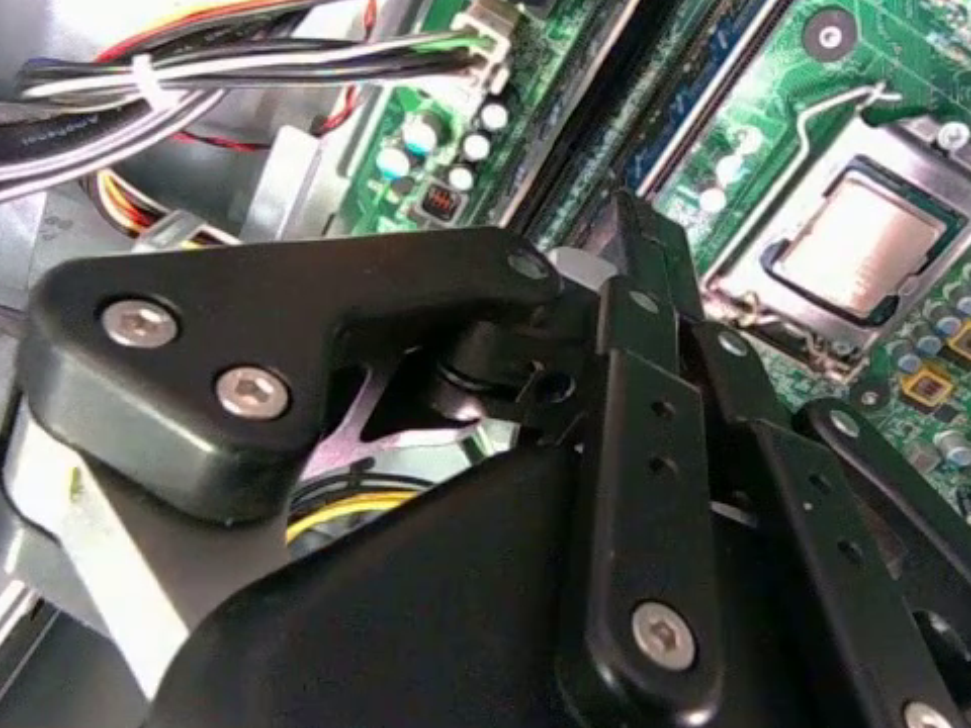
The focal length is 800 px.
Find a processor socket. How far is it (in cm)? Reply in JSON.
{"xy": [842, 253], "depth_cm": 20.1}
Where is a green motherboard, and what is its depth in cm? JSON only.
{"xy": [939, 178], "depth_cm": 18.9}
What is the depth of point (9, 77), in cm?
21.0
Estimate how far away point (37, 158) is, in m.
0.137
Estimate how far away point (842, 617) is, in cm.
7.6
